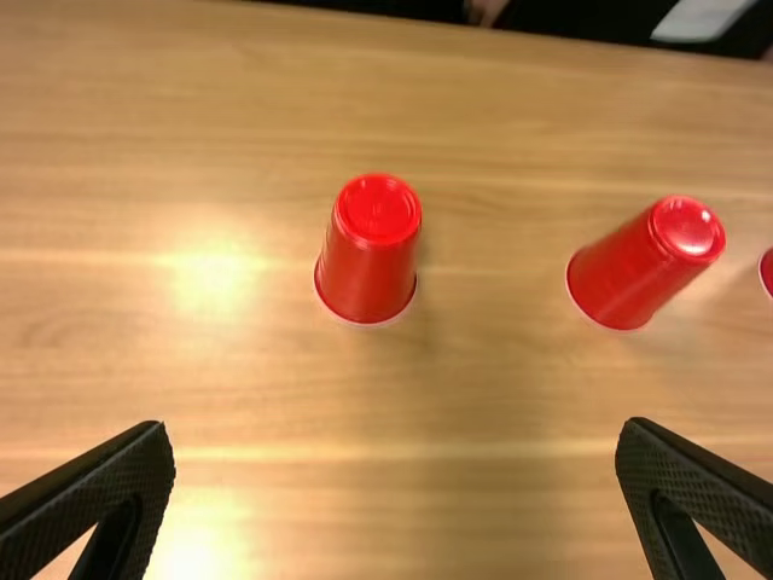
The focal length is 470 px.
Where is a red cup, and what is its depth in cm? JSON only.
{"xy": [626, 274], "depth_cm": 39.9}
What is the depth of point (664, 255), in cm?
36.5
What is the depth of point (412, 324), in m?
0.423
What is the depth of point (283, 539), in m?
0.338
